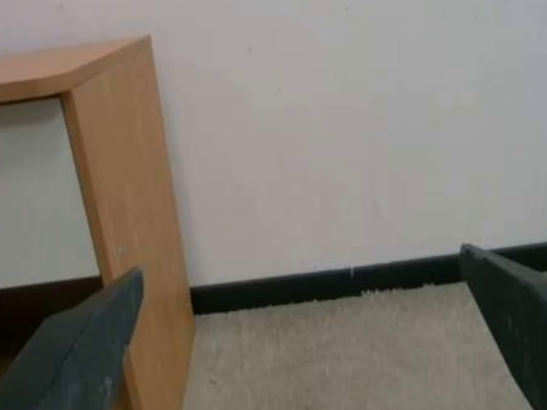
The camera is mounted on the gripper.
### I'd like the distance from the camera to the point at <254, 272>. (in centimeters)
Approx. 85.2 cm.

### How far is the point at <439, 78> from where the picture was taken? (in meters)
Approx. 0.734 m.

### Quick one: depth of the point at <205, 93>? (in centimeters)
Approx. 72.5 cm.

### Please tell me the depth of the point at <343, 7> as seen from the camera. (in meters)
Approx. 0.690 m.

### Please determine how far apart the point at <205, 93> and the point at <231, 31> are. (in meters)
Approx. 0.094 m.

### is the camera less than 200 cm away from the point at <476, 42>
Yes.

